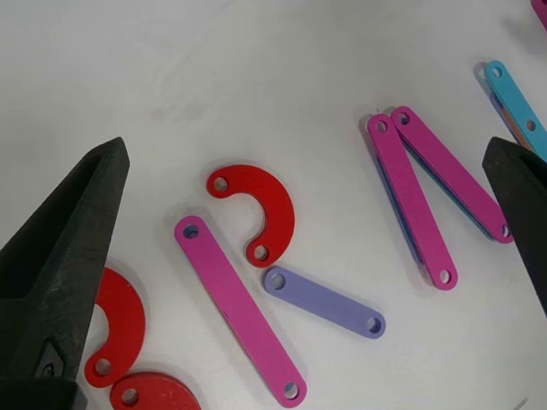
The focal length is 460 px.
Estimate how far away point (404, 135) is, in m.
0.328
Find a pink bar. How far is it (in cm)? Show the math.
Position in the image: (227, 291)
Edges: (181, 219), (298, 404)
Span in the image = sqrt((298 - 181)^2 + (404 - 219)^2) = 219 px
Actual span ≈ 13.0 cm
Distance from the camera = focal length * actual span / span in the image = 460 * 13.0 / 219 = 27.3 cm
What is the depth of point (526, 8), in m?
0.398
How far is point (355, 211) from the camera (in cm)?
31.7
